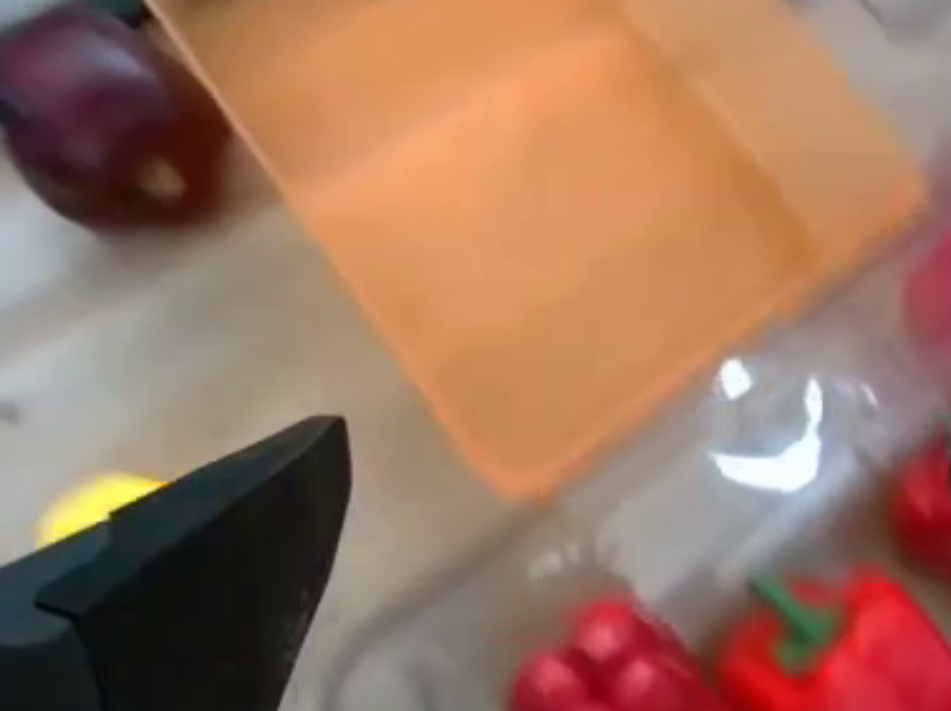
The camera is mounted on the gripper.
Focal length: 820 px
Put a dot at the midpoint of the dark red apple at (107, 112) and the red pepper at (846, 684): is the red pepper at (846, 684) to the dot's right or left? right
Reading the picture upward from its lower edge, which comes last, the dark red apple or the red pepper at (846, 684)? the dark red apple
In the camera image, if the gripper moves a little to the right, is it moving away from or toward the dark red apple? away from
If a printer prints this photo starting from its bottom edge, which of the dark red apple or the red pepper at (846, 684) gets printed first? the red pepper
